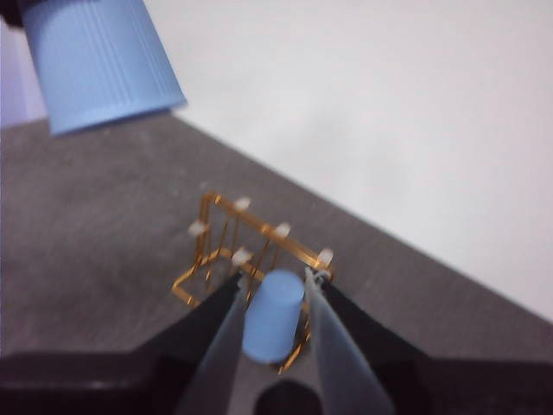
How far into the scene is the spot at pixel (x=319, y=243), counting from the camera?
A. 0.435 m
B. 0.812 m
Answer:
B
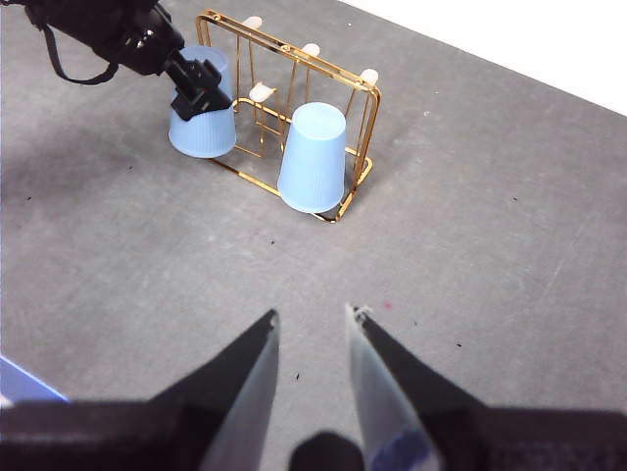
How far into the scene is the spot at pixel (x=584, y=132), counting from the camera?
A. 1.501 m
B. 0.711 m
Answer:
B
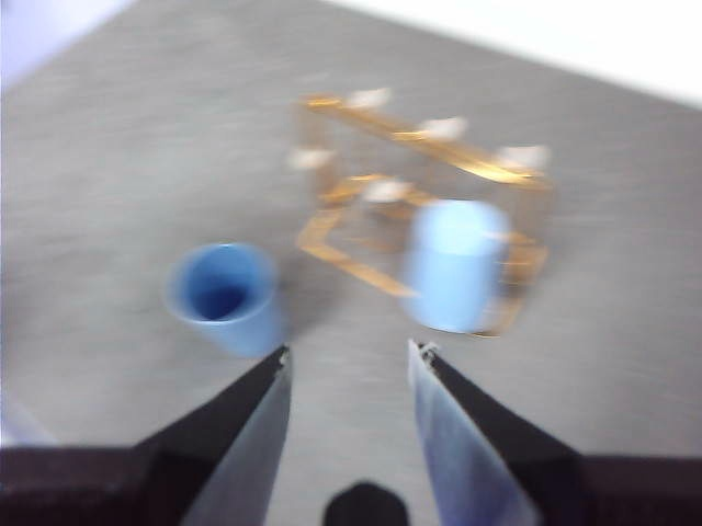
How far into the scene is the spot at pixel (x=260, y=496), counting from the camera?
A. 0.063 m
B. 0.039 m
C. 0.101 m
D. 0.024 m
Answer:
C
